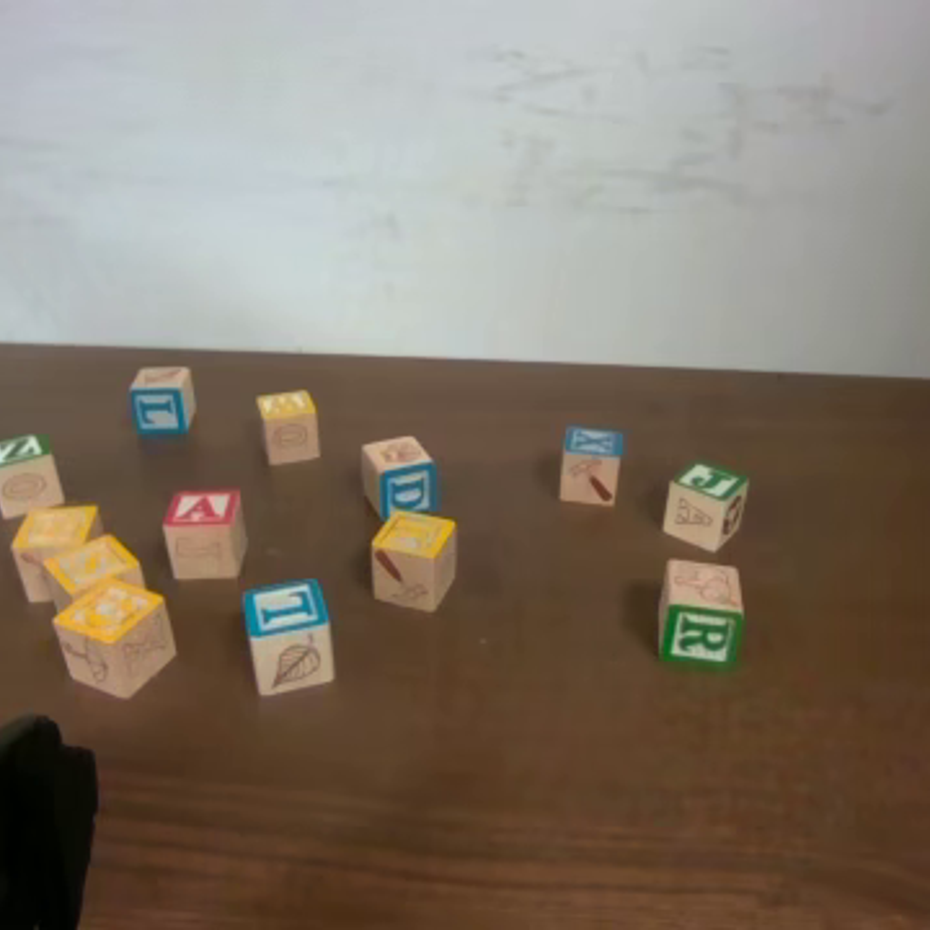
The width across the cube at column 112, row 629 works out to 4.7cm.
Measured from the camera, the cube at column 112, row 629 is 31.8cm away.
